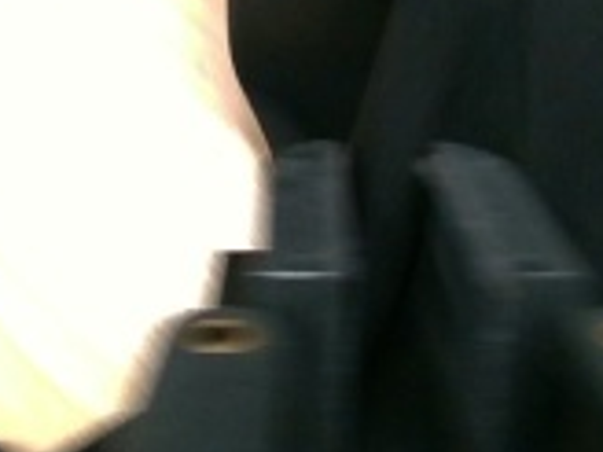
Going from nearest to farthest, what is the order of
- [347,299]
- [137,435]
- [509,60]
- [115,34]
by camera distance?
[137,435]
[347,299]
[509,60]
[115,34]

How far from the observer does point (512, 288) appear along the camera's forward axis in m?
0.076

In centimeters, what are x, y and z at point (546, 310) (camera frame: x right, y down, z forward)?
(2.3, 0.8, 7.6)

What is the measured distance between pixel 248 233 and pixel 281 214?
2.36 inches

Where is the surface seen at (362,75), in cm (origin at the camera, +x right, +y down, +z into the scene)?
(1.0, -2.6, 13.4)

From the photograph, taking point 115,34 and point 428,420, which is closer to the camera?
point 428,420

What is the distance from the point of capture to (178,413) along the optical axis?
0.204 ft

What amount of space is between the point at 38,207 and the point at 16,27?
4.3 cm

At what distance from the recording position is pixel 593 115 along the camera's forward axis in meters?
0.126

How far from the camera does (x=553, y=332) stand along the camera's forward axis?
7.5cm

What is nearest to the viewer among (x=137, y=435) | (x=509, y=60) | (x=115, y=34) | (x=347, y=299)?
(x=137, y=435)

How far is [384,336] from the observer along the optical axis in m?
0.100

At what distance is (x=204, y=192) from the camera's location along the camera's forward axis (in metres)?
0.152

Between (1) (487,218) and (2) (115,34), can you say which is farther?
(2) (115,34)

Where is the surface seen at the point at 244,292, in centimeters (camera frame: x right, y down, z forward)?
(-0.6, 0.6, 8.0)

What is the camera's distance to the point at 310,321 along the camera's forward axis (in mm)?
79

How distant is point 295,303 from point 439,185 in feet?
0.084

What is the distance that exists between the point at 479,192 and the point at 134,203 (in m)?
0.079

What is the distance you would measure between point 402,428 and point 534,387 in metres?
0.025

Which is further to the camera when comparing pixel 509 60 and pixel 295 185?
pixel 509 60

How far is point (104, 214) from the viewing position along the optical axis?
150mm

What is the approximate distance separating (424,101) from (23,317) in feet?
0.260

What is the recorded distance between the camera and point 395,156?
11.0 centimetres
